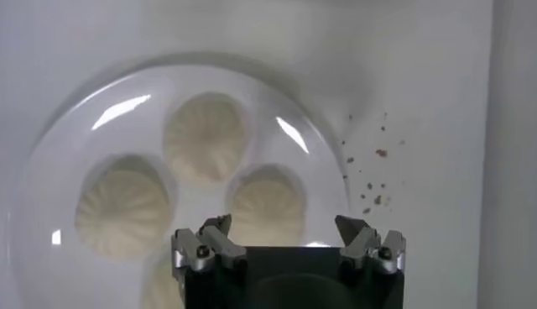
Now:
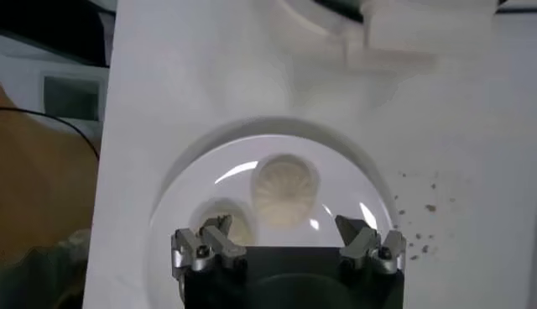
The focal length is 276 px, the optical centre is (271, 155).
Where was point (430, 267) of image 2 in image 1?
[383, 220]
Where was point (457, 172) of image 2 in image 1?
[408, 111]
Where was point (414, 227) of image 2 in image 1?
[365, 175]
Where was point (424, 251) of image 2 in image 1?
[377, 203]
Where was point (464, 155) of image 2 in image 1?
[414, 92]
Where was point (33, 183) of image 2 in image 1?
out of view
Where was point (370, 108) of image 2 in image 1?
[308, 38]
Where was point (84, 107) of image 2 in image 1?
out of view
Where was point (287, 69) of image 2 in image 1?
out of view
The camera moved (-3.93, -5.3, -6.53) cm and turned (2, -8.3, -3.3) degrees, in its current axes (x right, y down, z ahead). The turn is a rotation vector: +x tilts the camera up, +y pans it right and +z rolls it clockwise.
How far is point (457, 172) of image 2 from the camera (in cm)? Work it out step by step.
Match in image 1: (408, 111)
Lens distortion: small
Without the rotation = (408, 111) rotated by (-2, 8.3, 3.3) degrees = (464, 127)
Disparity in y = 127 − 172 = -45 px
Pixels from centre = 127 − 155 = -28 px
Depth = (focal length × move down − pixels from centre × move ahead) ÷ disparity = (276 × (-5.3) − (-28) × (-6.53)) ÷ (-45) = (-1462.8 − 182.84) ÷ (-45) = -1645.64 ÷ (-45) = 36.6 cm
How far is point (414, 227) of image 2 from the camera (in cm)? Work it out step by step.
Match in image 1: (365, 175)
Lens distortion: small
Without the rotation = (365, 175) rotated by (-2, 8.3, 3.3) degrees = (411, 193)
Disparity in y = 193 − 227 = -34 px
Pixels from centre = 193 − 155 = 38 px
Depth = (focal length × move down − pixels from centre × move ahead) ÷ disparity = (276 × (-5.3) − 38 × (-6.53)) ÷ (-34) = (-1462.8 − (-248.14)) ÷ (-34) = -1214.66 ÷ (-34) = 35.7 cm
